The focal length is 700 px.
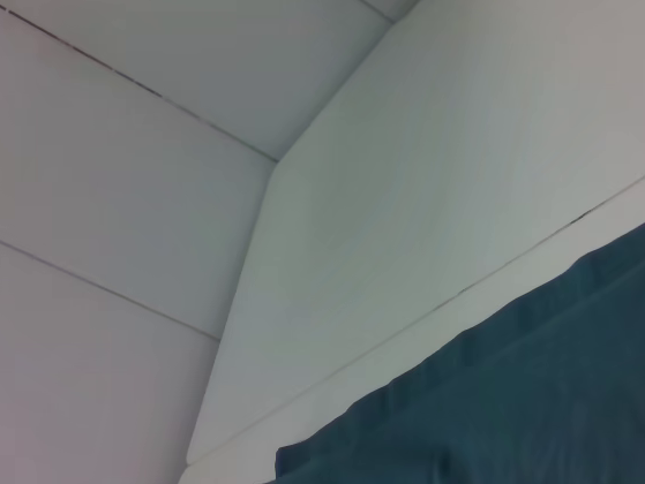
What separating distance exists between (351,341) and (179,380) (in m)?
0.479

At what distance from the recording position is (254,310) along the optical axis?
1022 millimetres

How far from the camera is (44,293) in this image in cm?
101.3

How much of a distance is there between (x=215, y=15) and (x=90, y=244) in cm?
40.0

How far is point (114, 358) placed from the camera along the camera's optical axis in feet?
3.368

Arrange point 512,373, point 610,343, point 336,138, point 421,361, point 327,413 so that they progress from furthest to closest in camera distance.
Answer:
point 336,138 → point 327,413 → point 421,361 → point 512,373 → point 610,343

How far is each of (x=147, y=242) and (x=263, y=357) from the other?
1.149 feet

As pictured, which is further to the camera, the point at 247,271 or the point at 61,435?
the point at 247,271

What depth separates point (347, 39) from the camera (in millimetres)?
1086

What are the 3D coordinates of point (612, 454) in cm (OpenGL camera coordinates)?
(13.9, -10.2, -34.1)

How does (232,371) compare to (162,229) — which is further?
(162,229)

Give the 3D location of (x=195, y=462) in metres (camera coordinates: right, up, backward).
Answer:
(-0.168, -0.293, -0.929)

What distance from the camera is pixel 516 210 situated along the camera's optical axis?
51.9 cm

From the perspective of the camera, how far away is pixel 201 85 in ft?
3.890

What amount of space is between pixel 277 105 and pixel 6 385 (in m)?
0.611

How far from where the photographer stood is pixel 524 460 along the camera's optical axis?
0.392 metres

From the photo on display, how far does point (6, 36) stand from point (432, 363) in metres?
0.937

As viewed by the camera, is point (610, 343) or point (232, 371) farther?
point (232, 371)

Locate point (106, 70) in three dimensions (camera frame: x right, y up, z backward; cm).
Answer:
(-36.8, 29.3, -119.8)

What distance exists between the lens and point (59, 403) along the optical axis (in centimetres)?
96.4

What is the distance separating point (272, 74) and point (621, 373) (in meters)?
0.896

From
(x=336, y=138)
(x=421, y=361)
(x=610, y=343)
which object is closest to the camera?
(x=610, y=343)

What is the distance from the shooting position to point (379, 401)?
0.566 meters
